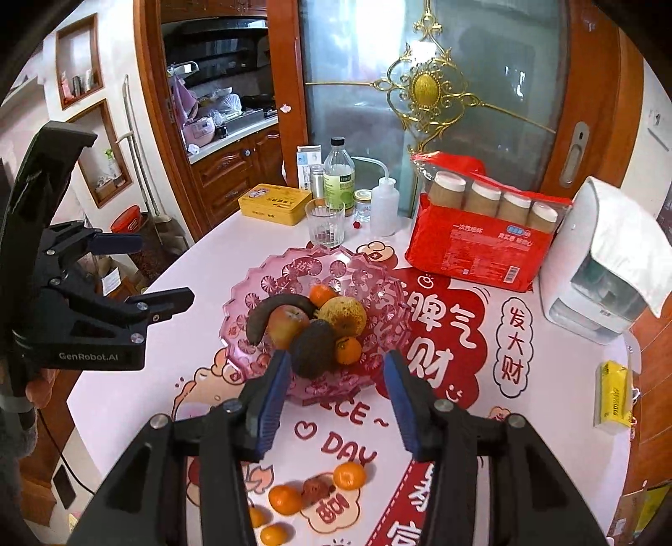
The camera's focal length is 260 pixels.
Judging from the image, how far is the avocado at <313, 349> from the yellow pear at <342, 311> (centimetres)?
Roughly 7.1 centimetres.
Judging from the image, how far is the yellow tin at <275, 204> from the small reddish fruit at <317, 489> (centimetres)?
Roughly 59.0 centimetres.
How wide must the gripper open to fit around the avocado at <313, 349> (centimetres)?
Roughly 6.0 centimetres.
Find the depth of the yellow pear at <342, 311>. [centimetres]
Roughly 36.1 centimetres.
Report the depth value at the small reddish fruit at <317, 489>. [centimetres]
Roughly 23.8 centimetres.
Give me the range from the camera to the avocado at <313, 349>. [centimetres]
Roughly 32.2 centimetres.
